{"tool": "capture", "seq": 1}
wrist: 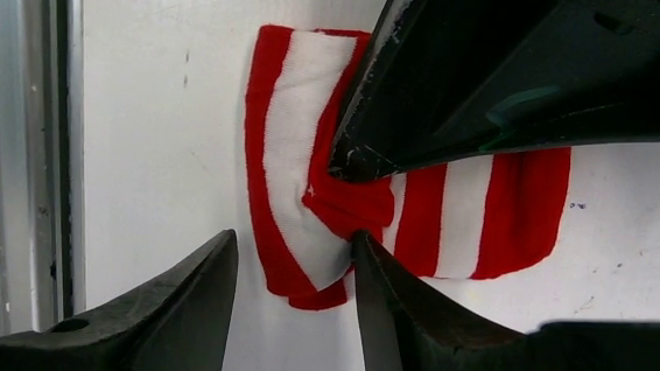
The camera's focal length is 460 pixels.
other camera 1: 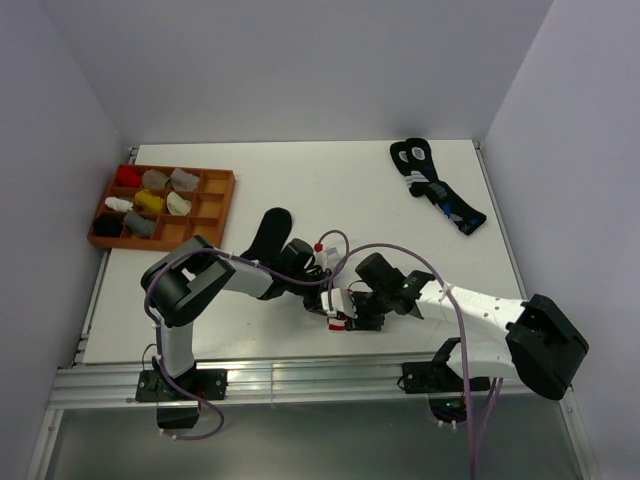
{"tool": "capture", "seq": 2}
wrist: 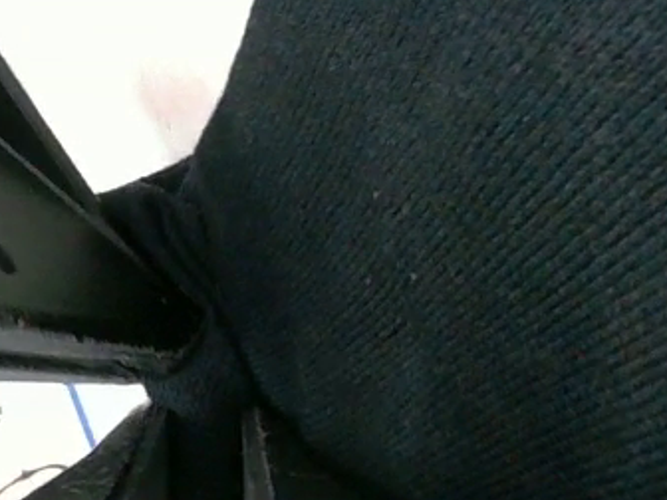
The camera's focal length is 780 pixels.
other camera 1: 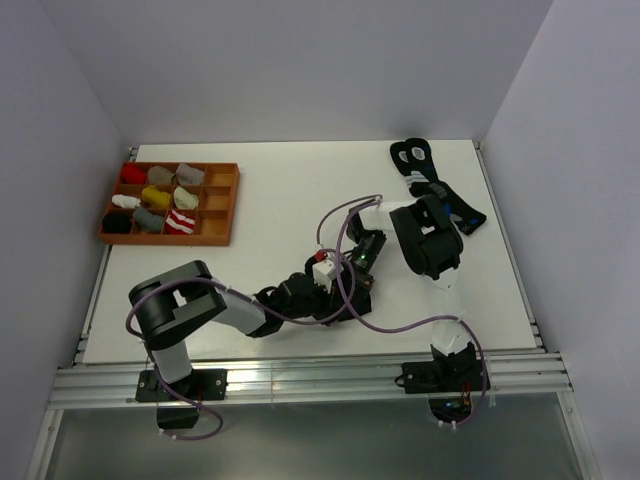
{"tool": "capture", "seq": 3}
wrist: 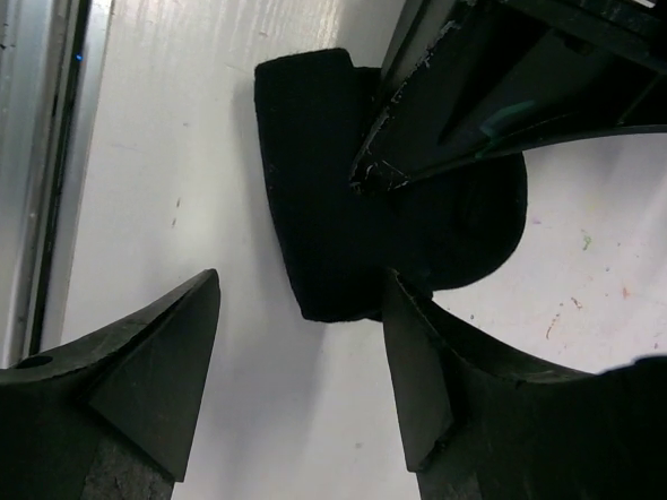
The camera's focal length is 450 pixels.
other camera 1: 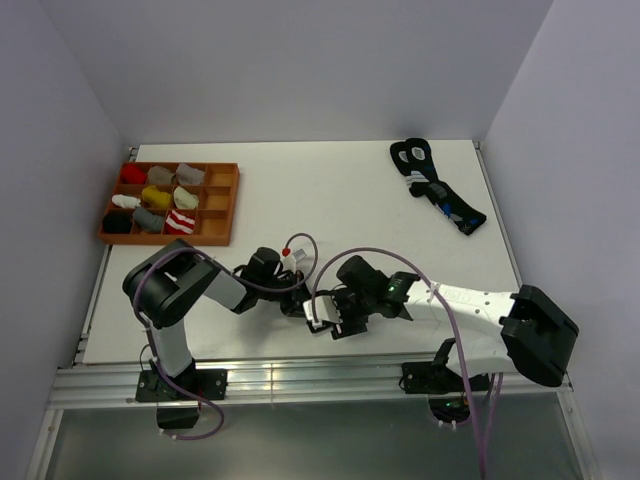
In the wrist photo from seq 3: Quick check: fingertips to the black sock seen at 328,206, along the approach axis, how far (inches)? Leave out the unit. 0.9
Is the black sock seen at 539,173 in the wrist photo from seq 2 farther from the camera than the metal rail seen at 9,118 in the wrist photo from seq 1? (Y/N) N
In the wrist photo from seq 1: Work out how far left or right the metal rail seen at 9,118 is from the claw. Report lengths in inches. left by 3.7
